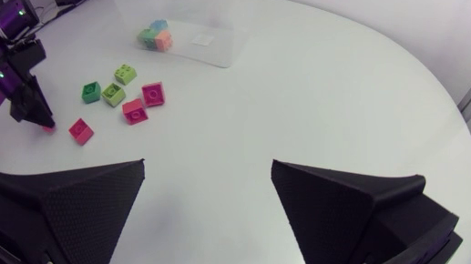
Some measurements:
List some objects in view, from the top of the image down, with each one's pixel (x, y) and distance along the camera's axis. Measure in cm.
blue toy block: [158, 25]; 35.0 cm
lime green toy block: [147, 36]; 39.5 cm
red toy block: [163, 41]; 38.6 cm
lime green toy block: [125, 74]; 35.8 cm
lime green toy block: [91, 92]; 34.1 cm
lime green toy block: [114, 94]; 33.2 cm
red toy block: [153, 94]; 32.1 cm
red toy block: [134, 112]; 29.7 cm
red toy block: [80, 131]; 28.8 cm

